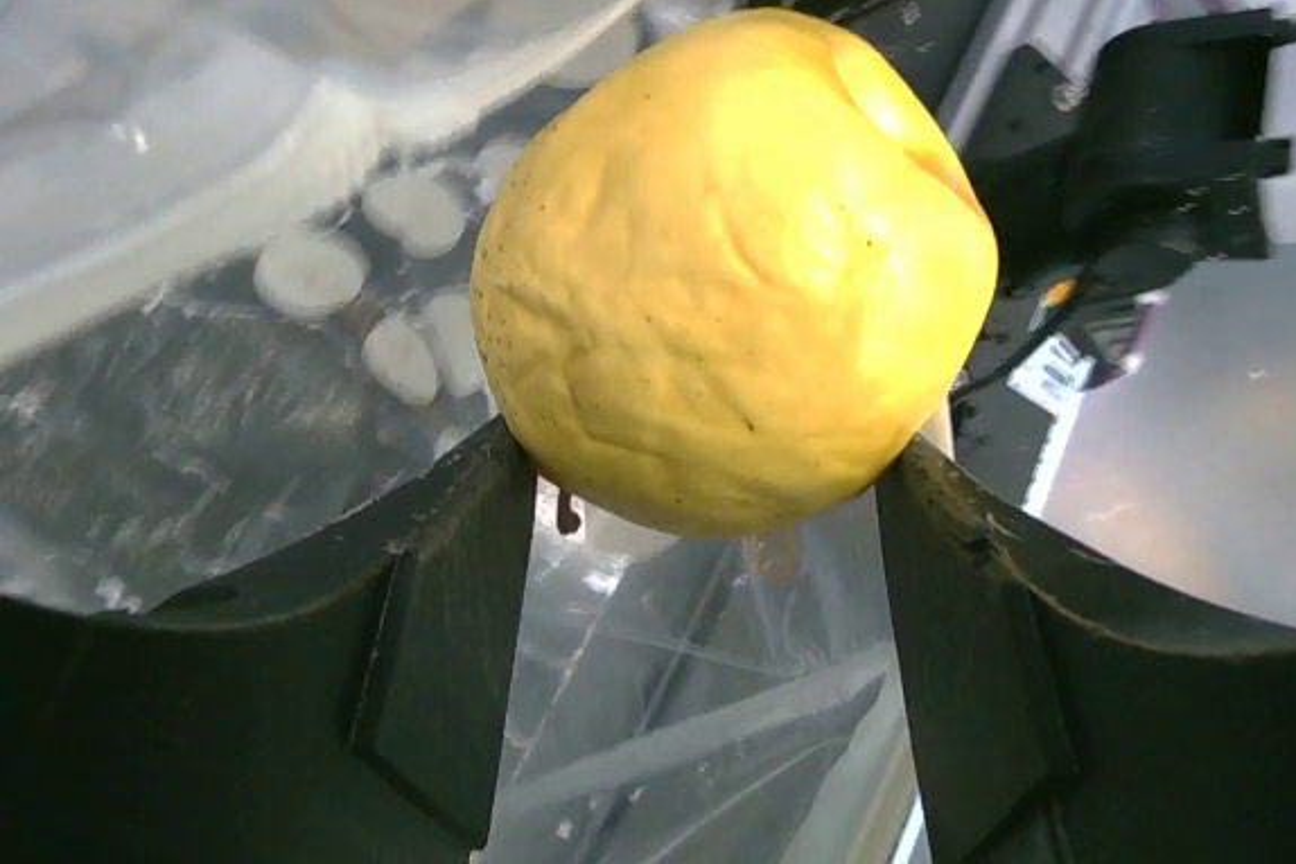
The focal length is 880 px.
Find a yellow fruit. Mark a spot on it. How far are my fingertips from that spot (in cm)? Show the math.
Where the fingertips would meet: at (714, 445), depth ~ 14.9 cm
Yellow fruit: at (734, 271), depth ~ 10.1 cm
Forward = object depth - fingertip depth = 10.1 - 14.9 = -4.8 cm
Right of the fingertips ~ 0.3 cm
Down from the fingertips ~ -2.6 cm
Distance = sqrt(forward**2 + right**2 + down**2) = sqrt((-4.8)**2 + 0.3**2 + (-2.6)**2) = 5.5 cm
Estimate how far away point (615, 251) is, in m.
0.10
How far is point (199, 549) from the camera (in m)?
0.28
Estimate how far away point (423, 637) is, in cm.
8.5
